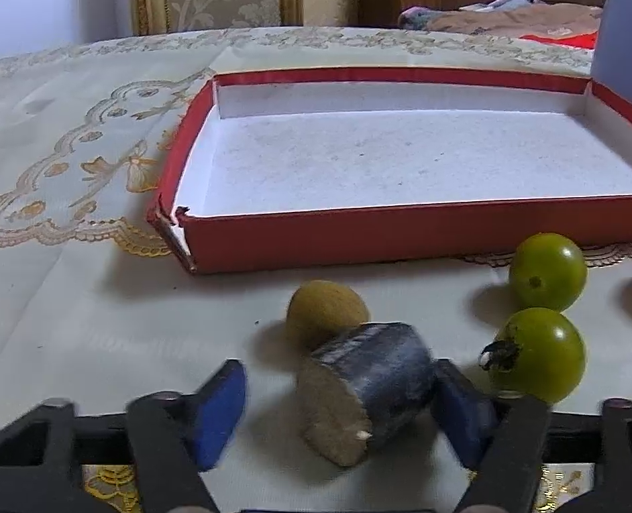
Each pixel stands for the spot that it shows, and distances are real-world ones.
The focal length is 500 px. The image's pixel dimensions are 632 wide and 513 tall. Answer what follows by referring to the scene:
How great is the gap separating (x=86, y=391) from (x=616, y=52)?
534 millimetres

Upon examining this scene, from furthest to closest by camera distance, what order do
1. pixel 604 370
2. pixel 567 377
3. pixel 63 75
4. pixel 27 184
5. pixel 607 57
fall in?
pixel 63 75 > pixel 607 57 > pixel 27 184 > pixel 604 370 > pixel 567 377

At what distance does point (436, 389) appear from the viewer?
13.6 cm

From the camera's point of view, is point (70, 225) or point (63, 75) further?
point (63, 75)

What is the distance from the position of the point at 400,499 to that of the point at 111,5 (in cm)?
104.7

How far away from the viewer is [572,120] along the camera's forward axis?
14.67 inches

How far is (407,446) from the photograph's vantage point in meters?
0.148

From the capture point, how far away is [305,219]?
19.8 cm

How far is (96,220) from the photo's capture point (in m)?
0.253

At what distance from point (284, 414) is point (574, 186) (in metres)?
0.231

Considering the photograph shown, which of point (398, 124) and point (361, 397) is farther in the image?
point (398, 124)

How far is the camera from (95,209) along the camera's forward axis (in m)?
0.260

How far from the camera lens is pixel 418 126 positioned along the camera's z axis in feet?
1.145

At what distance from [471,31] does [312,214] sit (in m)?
1.050

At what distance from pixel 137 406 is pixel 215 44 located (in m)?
0.583

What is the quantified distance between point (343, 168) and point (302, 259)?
102 millimetres

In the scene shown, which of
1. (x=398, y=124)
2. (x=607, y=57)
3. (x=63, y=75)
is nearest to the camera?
(x=398, y=124)

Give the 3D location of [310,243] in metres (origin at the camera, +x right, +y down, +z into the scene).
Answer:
(-0.002, -0.006, 0.208)

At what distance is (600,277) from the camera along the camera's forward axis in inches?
8.42

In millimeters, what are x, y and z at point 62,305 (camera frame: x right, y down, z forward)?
(-112, 22, 201)

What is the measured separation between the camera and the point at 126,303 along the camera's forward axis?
0.203 meters

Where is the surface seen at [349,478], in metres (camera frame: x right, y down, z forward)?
(0.009, 0.066, 0.140)

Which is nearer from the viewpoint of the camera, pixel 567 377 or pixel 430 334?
pixel 567 377
